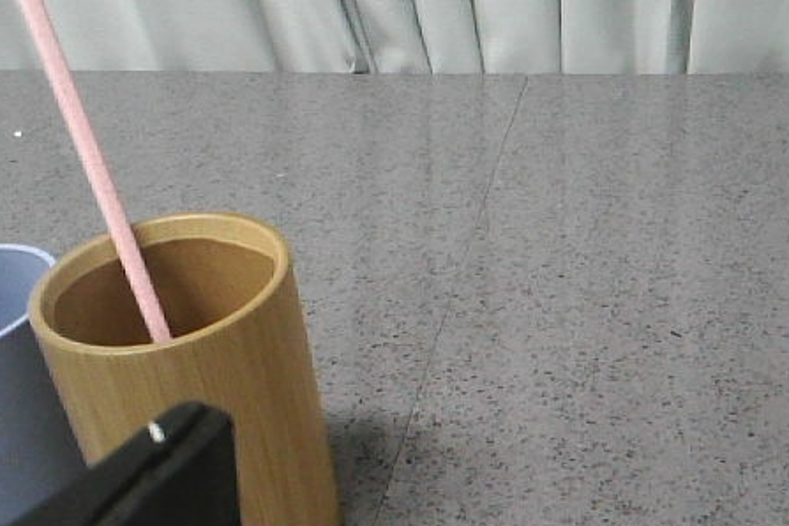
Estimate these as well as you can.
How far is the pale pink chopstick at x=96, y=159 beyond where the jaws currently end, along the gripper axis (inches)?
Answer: 7.7 inches
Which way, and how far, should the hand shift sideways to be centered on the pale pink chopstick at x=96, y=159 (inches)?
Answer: left: 5.7 inches
